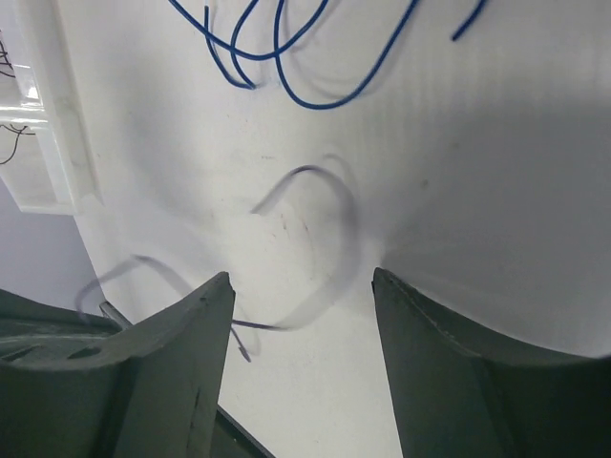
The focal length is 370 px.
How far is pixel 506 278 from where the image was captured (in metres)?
0.12

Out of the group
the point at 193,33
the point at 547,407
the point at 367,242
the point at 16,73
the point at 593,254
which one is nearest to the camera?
the point at 547,407

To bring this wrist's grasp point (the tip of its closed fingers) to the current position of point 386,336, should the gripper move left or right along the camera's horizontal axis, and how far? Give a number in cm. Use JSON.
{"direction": "right", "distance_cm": 2.9}

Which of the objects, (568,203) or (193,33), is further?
(193,33)

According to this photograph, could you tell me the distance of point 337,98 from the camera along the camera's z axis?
5.47 inches

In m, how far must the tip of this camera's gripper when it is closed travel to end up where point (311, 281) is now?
0.04

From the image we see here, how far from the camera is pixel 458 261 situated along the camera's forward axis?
12.5cm

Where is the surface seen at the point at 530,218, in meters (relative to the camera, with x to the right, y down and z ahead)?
(0.063, -0.005, 0.104)

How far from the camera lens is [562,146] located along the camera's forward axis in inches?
3.63

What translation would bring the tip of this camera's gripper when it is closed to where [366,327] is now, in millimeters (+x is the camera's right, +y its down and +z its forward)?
(29, 26, 24)

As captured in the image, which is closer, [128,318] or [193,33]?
[193,33]

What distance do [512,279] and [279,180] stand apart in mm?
110

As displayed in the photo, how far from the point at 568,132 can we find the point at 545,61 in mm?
18

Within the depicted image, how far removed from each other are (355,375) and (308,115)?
0.13 metres

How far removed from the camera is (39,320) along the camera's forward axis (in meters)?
0.20

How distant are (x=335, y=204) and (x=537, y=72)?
86mm

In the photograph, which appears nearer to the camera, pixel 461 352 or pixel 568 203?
pixel 461 352

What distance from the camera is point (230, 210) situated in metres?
0.23

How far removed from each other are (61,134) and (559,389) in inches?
17.75

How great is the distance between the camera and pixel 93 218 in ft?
1.75

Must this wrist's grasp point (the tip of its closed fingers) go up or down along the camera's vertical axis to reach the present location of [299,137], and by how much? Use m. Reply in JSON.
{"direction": "up", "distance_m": 0.059}

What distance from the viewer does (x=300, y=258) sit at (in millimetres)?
192

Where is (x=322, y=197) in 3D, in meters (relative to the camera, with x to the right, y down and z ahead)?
(0.007, -0.016, 0.164)

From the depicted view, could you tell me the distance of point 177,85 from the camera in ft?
0.73

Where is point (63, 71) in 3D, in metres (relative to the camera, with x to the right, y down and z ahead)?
(-0.235, -0.158, 0.357)

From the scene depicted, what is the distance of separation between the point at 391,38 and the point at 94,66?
0.30 m

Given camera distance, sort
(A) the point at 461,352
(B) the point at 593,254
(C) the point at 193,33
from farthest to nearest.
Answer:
(C) the point at 193,33 → (B) the point at 593,254 → (A) the point at 461,352
